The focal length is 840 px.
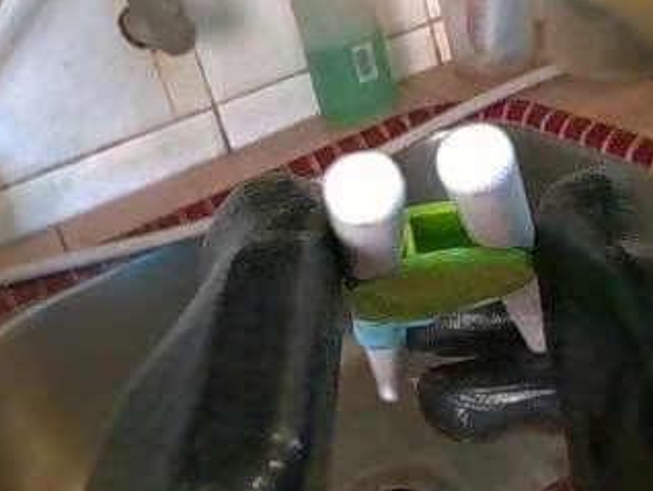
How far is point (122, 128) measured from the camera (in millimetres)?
586

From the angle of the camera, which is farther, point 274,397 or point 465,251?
point 465,251

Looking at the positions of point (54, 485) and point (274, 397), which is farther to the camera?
point (54, 485)

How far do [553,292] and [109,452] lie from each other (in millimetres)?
50

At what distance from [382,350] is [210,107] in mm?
498

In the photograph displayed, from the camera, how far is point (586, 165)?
19.89 inches

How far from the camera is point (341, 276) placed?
9.7 centimetres

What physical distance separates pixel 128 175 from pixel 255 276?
21.36 inches

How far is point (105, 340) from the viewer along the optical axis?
529 millimetres

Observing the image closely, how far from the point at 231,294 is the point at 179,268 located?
470 millimetres

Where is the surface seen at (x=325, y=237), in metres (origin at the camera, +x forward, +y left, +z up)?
(0.087, 0.000, 0.001)

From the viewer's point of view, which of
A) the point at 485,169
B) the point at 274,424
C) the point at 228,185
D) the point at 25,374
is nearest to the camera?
the point at 274,424

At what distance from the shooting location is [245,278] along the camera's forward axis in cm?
7.5

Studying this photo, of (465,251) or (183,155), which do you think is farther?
(183,155)

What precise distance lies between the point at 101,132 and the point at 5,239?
96mm

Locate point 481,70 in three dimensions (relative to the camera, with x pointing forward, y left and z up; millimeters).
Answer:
(613, -117, 133)

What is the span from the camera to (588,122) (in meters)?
0.51

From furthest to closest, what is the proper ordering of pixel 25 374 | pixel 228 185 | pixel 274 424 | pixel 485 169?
pixel 228 185 → pixel 25 374 → pixel 485 169 → pixel 274 424

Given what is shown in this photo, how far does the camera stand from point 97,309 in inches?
20.55

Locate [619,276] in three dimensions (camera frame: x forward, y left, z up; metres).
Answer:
(0.073, -0.026, -0.003)

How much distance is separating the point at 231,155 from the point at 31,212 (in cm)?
14.3

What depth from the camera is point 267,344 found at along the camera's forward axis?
66 mm

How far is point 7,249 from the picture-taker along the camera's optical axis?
1.852ft
